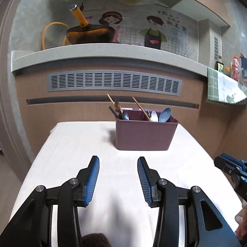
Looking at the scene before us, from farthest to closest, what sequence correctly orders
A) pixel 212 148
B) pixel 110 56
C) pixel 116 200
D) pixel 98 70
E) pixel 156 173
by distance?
pixel 212 148 > pixel 98 70 > pixel 110 56 > pixel 116 200 > pixel 156 173

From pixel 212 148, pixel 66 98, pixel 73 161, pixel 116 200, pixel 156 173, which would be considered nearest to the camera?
pixel 156 173

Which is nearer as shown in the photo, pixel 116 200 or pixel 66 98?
pixel 116 200

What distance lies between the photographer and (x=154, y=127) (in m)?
0.319

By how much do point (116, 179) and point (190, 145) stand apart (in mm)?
319

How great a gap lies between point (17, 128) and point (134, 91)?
0.593 metres

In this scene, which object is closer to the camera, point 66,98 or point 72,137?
point 72,137

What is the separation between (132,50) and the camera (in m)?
0.377

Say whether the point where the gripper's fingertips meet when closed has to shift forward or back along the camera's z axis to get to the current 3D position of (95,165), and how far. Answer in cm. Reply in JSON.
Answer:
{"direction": "back", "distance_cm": 2.8}

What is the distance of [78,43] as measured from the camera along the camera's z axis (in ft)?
1.697

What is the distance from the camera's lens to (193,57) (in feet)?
3.058

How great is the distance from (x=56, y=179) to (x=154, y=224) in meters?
0.242

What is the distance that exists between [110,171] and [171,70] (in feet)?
1.533

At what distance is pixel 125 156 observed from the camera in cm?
33.4

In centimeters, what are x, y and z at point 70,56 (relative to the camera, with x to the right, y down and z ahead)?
(-19.2, -25.4, 35.4)

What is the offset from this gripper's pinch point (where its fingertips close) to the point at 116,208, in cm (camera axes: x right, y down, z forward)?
(-0.5, 12.7, 5.8)

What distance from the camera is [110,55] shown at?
1.237 ft

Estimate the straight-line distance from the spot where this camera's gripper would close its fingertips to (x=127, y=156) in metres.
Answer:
0.214

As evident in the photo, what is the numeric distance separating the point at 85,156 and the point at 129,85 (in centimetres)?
31.7

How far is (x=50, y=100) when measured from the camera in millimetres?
445

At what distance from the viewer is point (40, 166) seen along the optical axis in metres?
0.249

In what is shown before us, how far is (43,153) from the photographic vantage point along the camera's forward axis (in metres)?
0.297

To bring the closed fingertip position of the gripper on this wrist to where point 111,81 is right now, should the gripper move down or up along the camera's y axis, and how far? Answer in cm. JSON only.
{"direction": "up", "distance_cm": 20.6}

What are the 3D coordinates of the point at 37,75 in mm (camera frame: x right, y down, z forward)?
(-371, -217, 376)

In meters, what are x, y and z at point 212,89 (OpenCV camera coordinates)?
(0.457, -0.180, 0.449)

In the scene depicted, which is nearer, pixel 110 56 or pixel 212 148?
pixel 110 56

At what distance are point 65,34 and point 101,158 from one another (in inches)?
42.70
